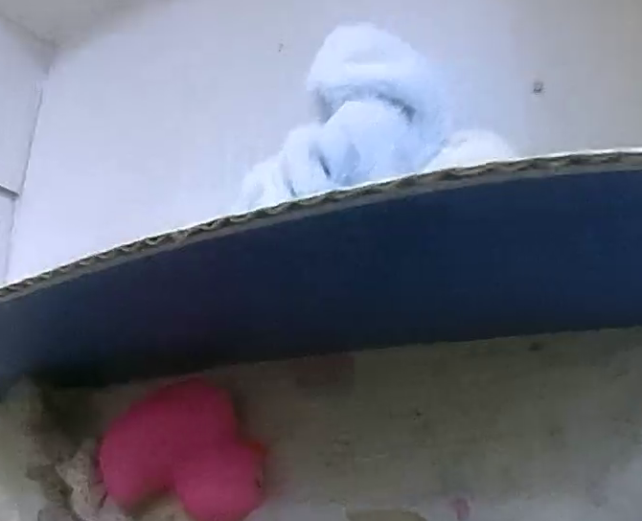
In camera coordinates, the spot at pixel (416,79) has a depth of 0.15 m.
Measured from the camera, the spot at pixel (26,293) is 0.08 m away.
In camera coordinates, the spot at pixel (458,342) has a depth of 0.17 m.
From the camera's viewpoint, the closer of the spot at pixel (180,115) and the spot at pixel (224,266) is the spot at pixel (224,266).
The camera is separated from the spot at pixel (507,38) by 0.20 m.
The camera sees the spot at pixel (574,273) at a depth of 0.09 m.
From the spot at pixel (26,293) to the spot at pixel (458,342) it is 0.12 m.
